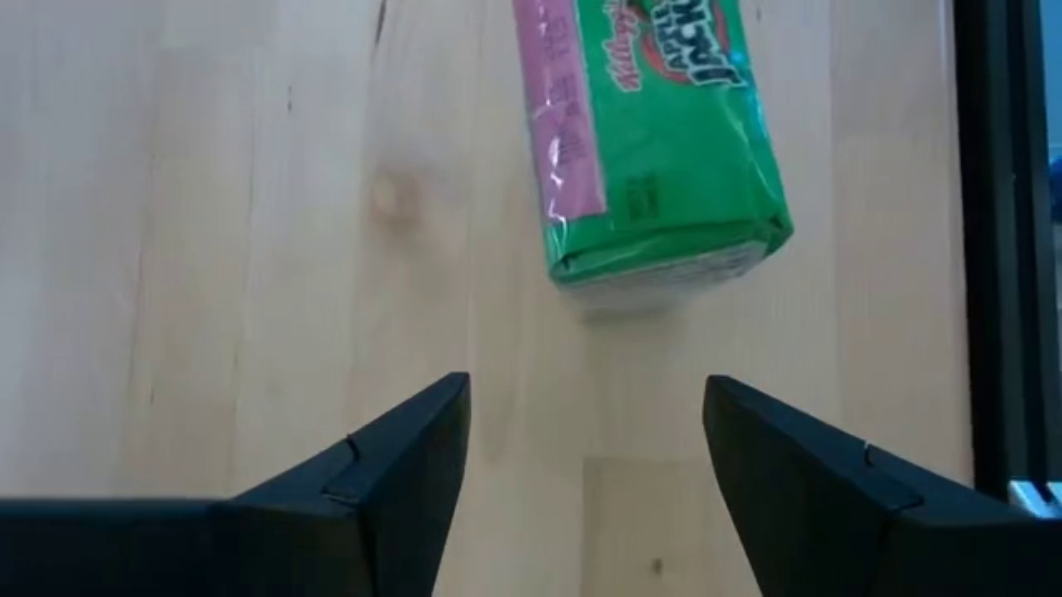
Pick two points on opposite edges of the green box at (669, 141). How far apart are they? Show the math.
Real span ≈ 3.9 cm
Endpoints: (532, 159), (768, 129)
Span in pixels = √((768 − 532)² + (159 − 129)²) = 238 px
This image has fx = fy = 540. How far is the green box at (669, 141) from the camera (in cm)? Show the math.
Depth = focal length × real span ÷ span in pixels = 540 × 3.9 ÷ 238 = 8.8 cm
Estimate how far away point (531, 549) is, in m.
0.202
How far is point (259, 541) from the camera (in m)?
0.040
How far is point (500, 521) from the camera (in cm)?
20.4
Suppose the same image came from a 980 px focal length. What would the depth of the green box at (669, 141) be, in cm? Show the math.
Depth = focal length × real span ÷ span in pixels = 980 × 3.9 ÷ 238 = 16.1 cm
